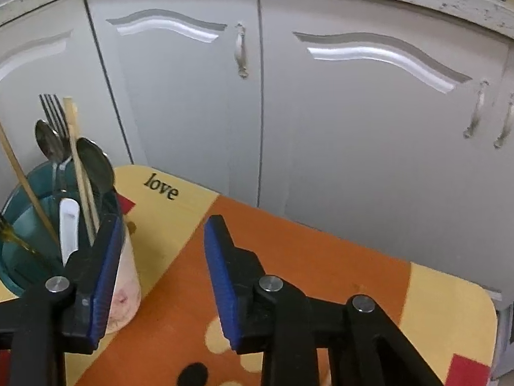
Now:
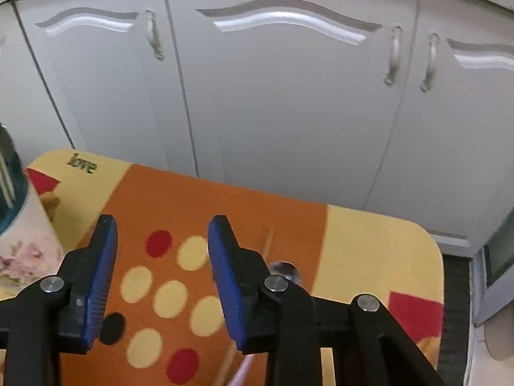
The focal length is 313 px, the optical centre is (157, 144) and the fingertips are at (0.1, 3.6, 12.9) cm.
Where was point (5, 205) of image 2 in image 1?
[87, 240]
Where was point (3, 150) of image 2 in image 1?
[95, 179]
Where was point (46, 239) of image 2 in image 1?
[132, 282]
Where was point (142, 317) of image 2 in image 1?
[226, 369]
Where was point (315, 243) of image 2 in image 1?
[400, 299]
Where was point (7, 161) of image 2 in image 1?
[98, 191]
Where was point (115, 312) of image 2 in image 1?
[197, 362]
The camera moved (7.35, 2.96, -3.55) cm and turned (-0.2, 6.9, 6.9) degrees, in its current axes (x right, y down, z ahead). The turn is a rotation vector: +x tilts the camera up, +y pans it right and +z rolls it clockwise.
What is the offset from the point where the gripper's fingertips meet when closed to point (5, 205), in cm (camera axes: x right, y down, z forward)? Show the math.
In image 1: (87, 240)
Lens distortion: too large to triangulate
Depth by eye ≈ 30.3 cm
Right of the camera ≈ -16.3 cm
Down from the camera ≈ 6.5 cm
Offset = (right, down, depth) - fingertips = (-16.3, 6.5, 30.3) - (0.1, 3.6, 12.9) = (-16.4, 2.9, 17.4) cm
Between the fingers? no
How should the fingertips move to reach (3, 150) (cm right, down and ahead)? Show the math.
In image 1: (95, 179)
Lens distortion: too large to triangulate
Depth by eye ≈ 28.2 cm
Right of the camera ≈ -15.1 cm
Down from the camera ≈ 0.6 cm
Offset = (right, down, depth) - fingertips = (-15.1, 0.6, 28.2) - (0.1, 3.6, 12.9) = (-15.2, -3.0, 15.3) cm
Between the fingers? no
